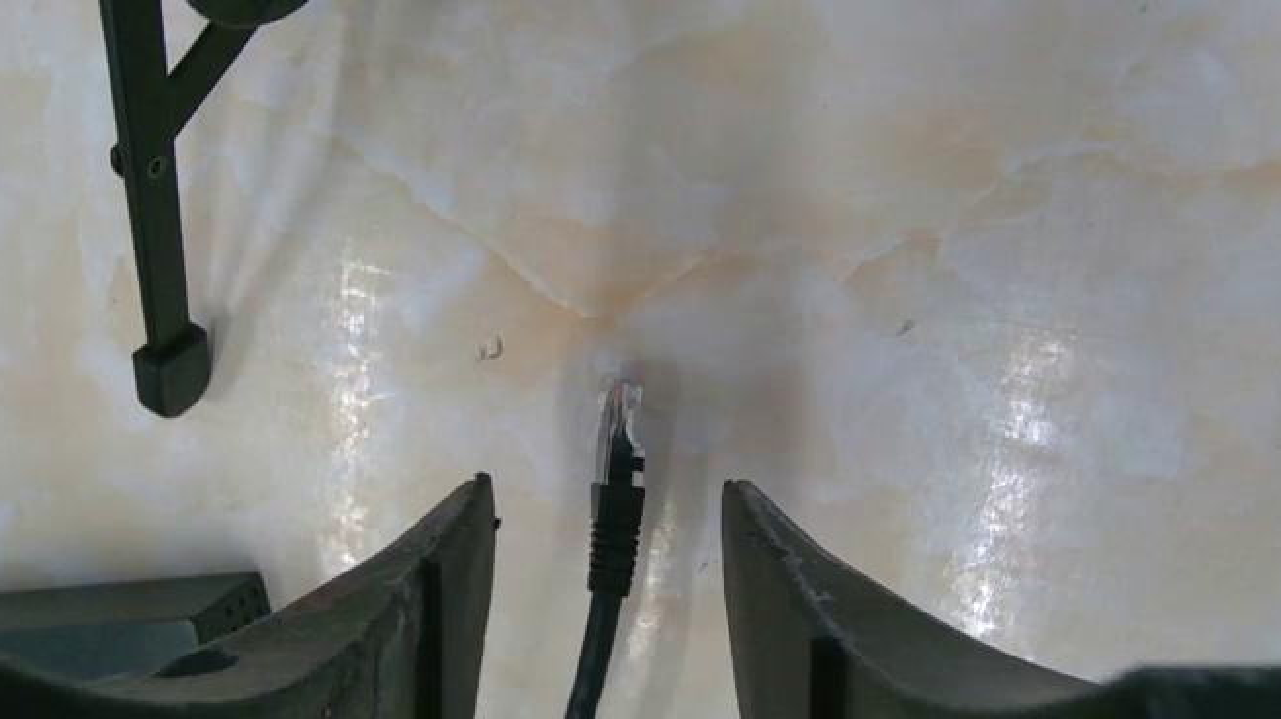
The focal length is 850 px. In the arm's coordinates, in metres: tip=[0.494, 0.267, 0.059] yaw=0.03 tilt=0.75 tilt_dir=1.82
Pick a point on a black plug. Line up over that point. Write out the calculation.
Black plug: pixel (615, 438)
Spot straight below the gripper: (637, 459)
Offset right in the picture ≈ -0.006 m
Offset up in the picture ≈ 0.004 m
Picture right, in the arm's axes = (cos(yaw), sin(yaw)) = (cos(0.03), sin(0.03)) = (1.000, 0.030)
Picture up, in the arm's axes = (-sin(yaw), cos(yaw)) = (-0.030, 1.000)
Move = offset right · picture right + offset up · picture up = -0.006 · (1.000, 0.030) + 0.004 · (-0.030, 1.000) = (-0.006, 0.004) m
Goal = tip + move = (0.494, 0.267) + (-0.006, 0.004) = (0.488, 0.271) m
Distance to move = √((-0.006)² + 0.004²) = 0.007 m
Lined up before the move (within 0.02 m)? 0.007 < 0.02, so yes
